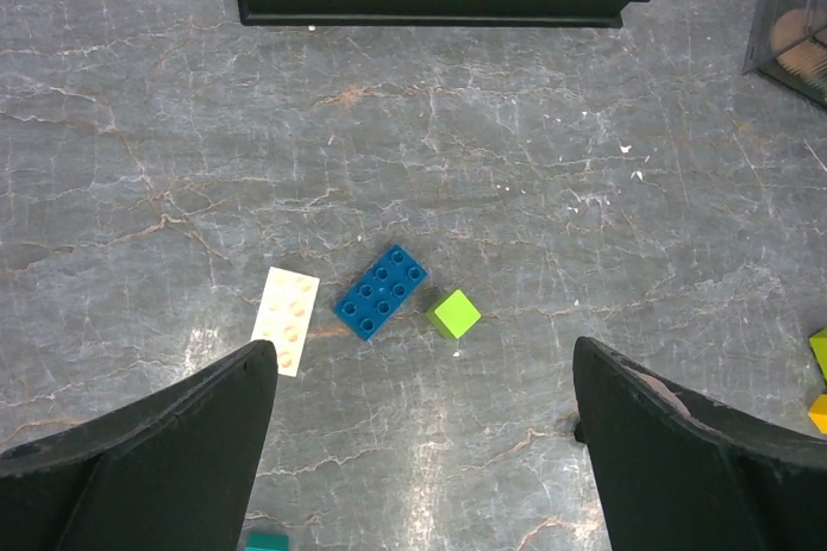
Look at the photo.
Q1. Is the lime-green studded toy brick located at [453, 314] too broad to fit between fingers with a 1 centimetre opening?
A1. Yes

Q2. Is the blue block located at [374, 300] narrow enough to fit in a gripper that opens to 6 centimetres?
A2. Yes

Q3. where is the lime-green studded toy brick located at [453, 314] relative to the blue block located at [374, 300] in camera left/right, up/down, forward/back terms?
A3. 5.4 centimetres right / 1.0 centimetres down / 0.1 centimetres back

